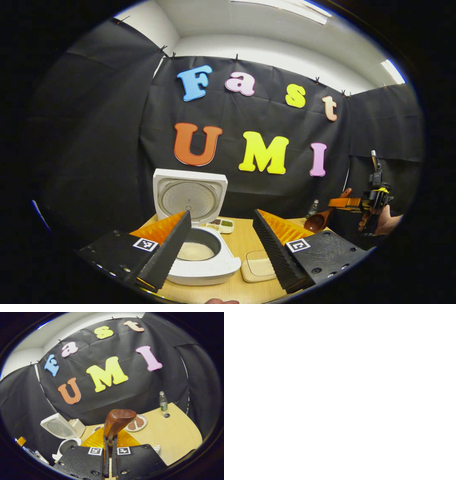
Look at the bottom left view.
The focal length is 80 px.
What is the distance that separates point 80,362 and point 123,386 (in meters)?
0.56

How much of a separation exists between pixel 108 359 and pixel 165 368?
0.62 m

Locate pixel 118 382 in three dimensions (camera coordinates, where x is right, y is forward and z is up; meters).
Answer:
(0.065, 0.739, 0.149)

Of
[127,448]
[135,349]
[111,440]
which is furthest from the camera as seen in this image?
[135,349]

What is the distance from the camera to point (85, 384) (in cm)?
78.1

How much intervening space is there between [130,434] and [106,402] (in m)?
0.43

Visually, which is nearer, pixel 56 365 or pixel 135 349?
pixel 135 349

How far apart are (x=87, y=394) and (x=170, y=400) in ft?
3.19

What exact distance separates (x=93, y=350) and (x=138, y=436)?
101.6 cm

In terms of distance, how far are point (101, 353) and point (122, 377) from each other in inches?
14.86

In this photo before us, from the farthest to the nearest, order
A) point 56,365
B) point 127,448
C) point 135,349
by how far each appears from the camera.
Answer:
point 56,365 > point 135,349 > point 127,448

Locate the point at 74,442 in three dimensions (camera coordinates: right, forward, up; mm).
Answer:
(-262, 386, -371)

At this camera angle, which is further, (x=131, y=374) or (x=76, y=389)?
(x=76, y=389)

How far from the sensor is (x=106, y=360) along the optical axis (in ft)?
2.29

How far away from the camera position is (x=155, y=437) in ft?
1.16

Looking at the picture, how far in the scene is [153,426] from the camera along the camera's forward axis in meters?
0.46

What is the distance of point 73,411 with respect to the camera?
86.7cm

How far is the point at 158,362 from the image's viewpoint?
0.59 meters

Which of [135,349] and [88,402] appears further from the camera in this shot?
[88,402]

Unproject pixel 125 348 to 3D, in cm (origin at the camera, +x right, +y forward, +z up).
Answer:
(14.4, 62.9, 56.4)

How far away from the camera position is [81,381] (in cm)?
77.5

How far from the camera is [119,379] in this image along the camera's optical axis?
728mm

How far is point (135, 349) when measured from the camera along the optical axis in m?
0.61
